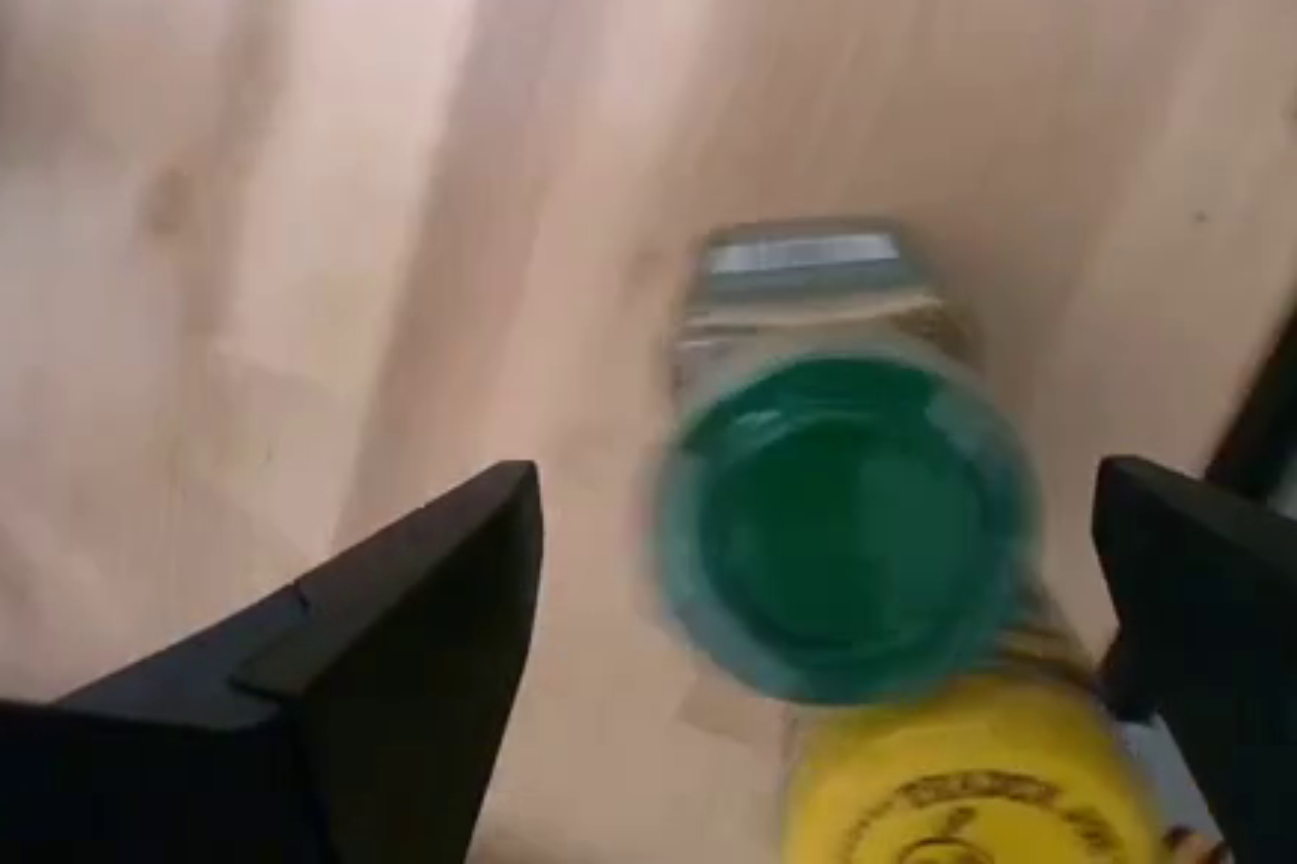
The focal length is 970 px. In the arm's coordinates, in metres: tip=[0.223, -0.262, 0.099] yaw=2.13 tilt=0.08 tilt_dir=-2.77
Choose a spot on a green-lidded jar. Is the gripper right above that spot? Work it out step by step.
Green-lidded jar: pixel (850, 532)
Going straight down, the gripper lands at: (805, 506)
Offset right in the image ≈ 0.005 m
Offset up in the image ≈ -0.003 m
Image right, in the arm's axes = (cos(yaw), sin(yaw)) = (cos(2.13), sin(2.13)) = (-0.531, 0.848)
Image up, in the arm's axes = (-sin(yaw), cos(yaw)) = (-0.848, -0.531)
Move = offset right × image right + offset up × image up = 0.005 × (-0.531, 0.848) + (-0.003) × (-0.848, -0.531) = (0.000, 0.006) m
New position = tip + move = (0.223, -0.262) + (0.000, 0.006) = (0.223, -0.256) m
Distance to move = √(0.000² + 0.006²) = 0.006 m
Lined up (within 0.02 m)? 0.006 < 0.02, so yes
